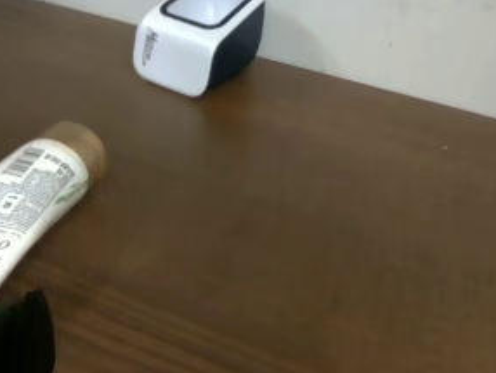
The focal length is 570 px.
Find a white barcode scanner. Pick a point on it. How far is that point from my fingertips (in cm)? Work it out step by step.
Where the fingertips would meet: at (316, 334), depth ≈ 9.5 cm
White barcode scanner: at (196, 42), depth ≈ 52.5 cm
Forward = object depth − fingertip depth = 52.5 − 9.5 = 43.0 cm
Right of the fingertips ≈ -11.2 cm
Down from the fingertips ≈ -11.5 cm
Distance = √(forward² + right² + down²) = √(43.0² + (-11.2)² + (-11.5)²) = 45.9 cm
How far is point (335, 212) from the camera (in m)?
0.425
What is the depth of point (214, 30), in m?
0.537
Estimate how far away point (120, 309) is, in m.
0.312
